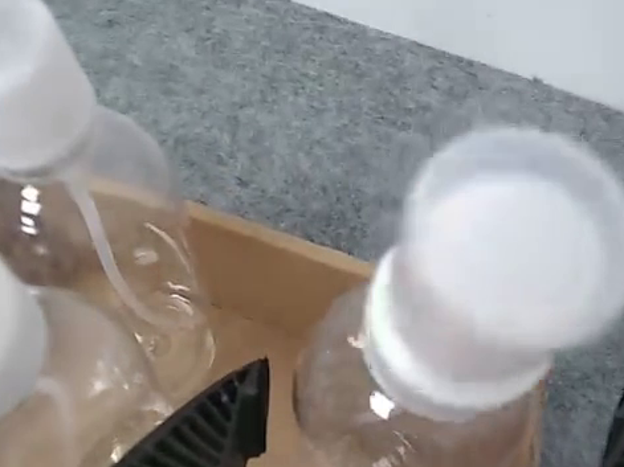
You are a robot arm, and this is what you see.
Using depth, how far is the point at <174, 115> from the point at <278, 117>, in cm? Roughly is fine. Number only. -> 4
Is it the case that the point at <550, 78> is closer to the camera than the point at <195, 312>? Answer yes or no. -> No.
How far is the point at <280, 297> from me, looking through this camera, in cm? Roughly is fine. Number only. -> 18
